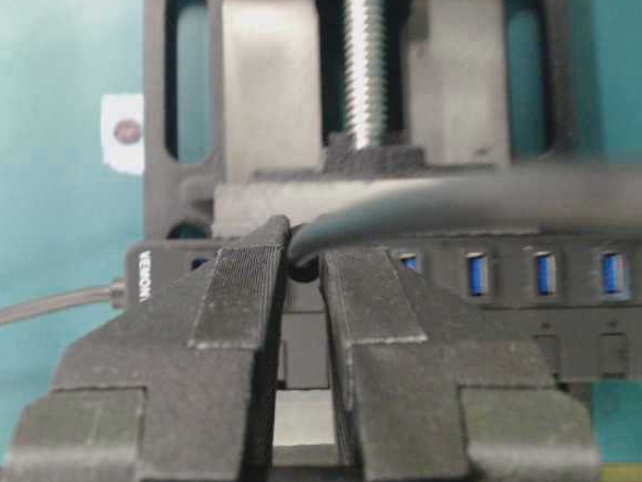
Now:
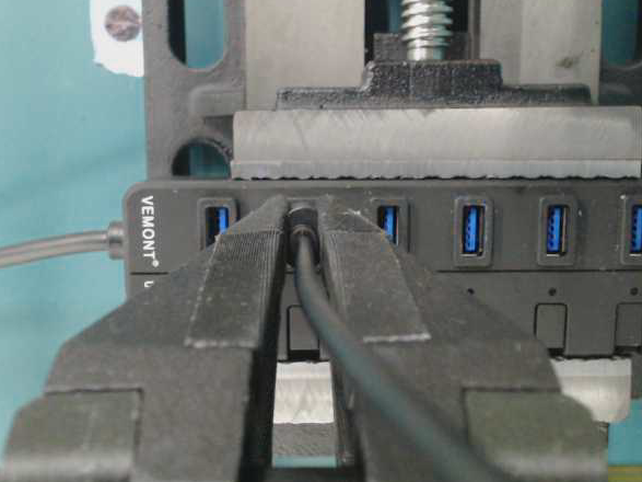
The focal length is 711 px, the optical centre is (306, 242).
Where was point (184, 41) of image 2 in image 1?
[177, 143]
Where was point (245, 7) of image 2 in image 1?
[226, 112]
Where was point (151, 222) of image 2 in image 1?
[147, 273]
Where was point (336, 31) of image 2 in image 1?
[298, 129]
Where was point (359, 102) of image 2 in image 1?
[314, 177]
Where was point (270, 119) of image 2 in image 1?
[244, 191]
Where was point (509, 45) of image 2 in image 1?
[435, 138]
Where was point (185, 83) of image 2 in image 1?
[177, 176]
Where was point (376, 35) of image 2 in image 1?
[331, 136]
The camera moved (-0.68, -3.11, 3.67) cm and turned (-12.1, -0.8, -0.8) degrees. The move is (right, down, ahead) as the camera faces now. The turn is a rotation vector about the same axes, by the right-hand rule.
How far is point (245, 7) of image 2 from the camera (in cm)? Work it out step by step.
Same point in image 1: (226, 112)
Lens distortion: small
Corrected for the turn = (226, 112) rotated by (12.1, 0.8, 0.8) degrees = (234, -53)
Shift in y = -53 - 7 = -60 px
Pixels from centre = -53 - 242 = -295 px
Depth = (focal length × move down - pixels from centre × move ahead) / shift = (711 × (-3.11) - (-295) × 3.67) / (-60) = (-2211.21 - (-1082.65)) / (-60) = -1128.56 / (-60) = 18.8 cm
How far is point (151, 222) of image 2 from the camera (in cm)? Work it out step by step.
Same point in image 1: (147, 273)
Lens distortion: small
Corrected for the turn = (147, 273) rotated by (12.1, 0.8, 0.8) degrees = (156, 120)
Shift in y = 120 - 222 = -102 px
Pixels from centre = 120 - 242 = -122 px
Depth = (focal length × move down - pixels from centre × move ahead) / shift = (711 × (-3.11) - (-122) × 3.67) / (-102) = (-2211.21 - (-447.74)) / (-102) = -1763.47 / (-102) = 17.3 cm
